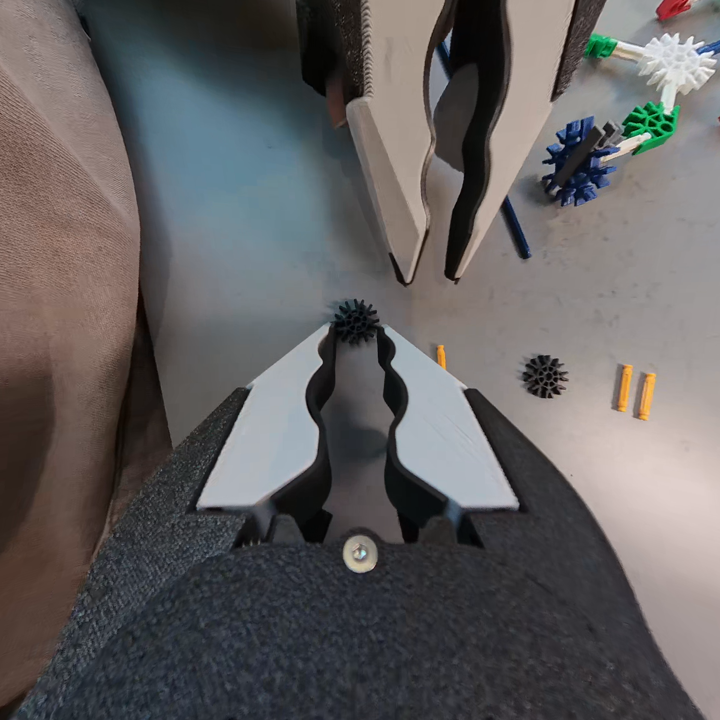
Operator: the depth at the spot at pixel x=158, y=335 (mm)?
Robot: 150 millimeters
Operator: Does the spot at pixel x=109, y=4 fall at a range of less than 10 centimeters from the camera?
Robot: no
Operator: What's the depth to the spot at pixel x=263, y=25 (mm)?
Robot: 169 millimeters
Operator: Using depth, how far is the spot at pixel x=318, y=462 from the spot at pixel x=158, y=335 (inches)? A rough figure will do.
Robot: 5 inches
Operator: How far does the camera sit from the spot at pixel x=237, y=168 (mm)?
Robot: 161 millimeters
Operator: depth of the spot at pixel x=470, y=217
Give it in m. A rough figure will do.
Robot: 0.12 meters
